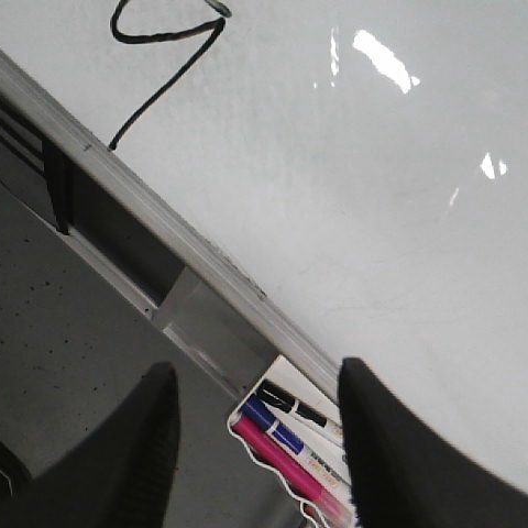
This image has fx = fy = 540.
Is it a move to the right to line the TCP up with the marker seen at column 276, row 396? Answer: Yes.
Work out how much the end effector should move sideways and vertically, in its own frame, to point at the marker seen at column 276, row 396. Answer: 0.7 inches to the right, 8.1 inches down.
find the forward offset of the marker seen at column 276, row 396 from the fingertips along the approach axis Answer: 11.3 inches.
